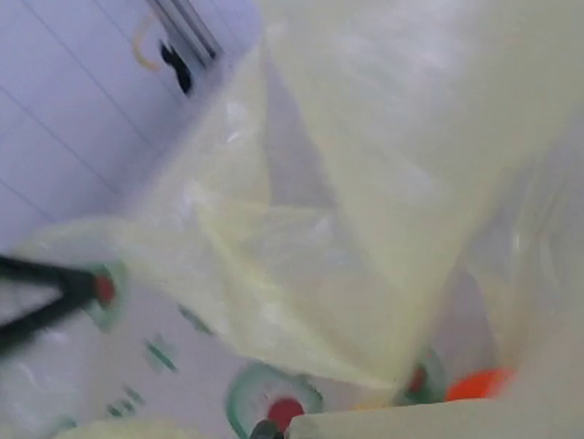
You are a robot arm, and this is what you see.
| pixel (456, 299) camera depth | 399 millimetres |
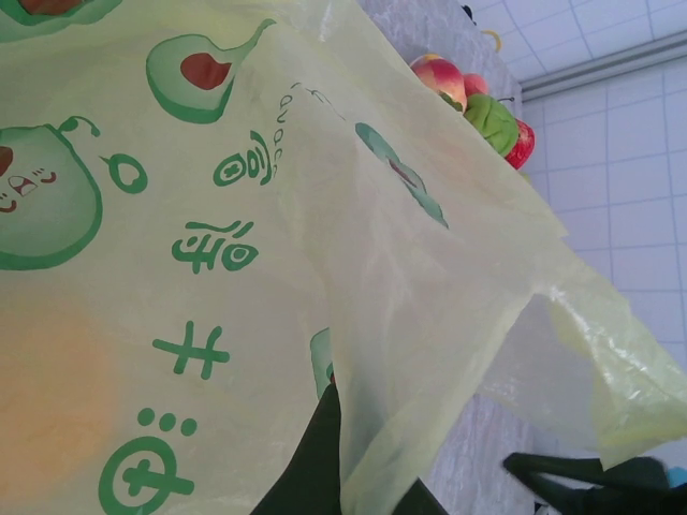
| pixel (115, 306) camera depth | 187 millimetres |
